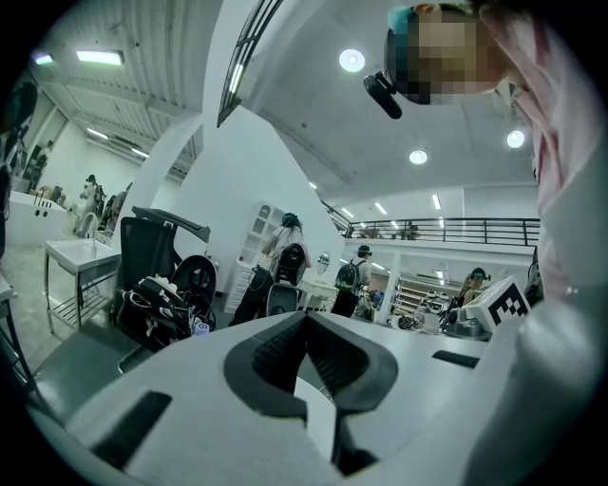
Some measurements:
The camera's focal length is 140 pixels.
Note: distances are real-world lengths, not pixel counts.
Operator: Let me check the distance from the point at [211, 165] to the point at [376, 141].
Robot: 5.11 m.
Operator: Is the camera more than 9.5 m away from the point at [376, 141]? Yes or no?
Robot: No.
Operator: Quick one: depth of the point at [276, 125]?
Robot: 4.72 m.
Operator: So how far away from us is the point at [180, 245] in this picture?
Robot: 0.89 m.
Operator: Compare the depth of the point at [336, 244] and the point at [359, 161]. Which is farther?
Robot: The point at [359, 161].
